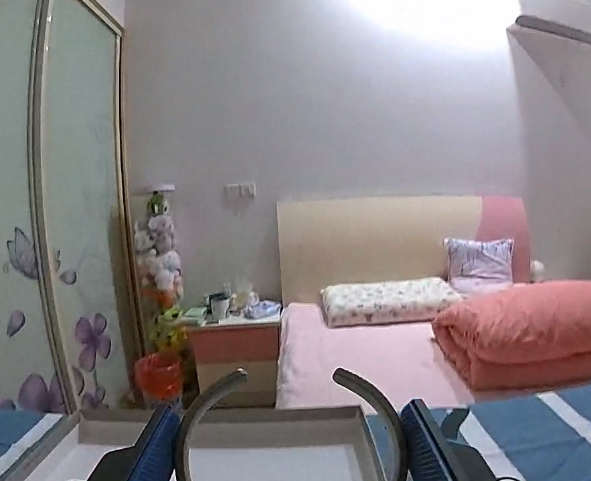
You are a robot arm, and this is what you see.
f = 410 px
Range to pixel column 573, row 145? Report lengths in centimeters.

Approximately 224.6 cm.

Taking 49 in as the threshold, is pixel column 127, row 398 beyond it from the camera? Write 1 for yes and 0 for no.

1

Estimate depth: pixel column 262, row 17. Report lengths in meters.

Approximately 2.235 m.

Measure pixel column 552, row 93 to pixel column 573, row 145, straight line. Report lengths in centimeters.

Approximately 37.0 cm.

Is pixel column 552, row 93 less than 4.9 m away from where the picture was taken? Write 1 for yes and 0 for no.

1

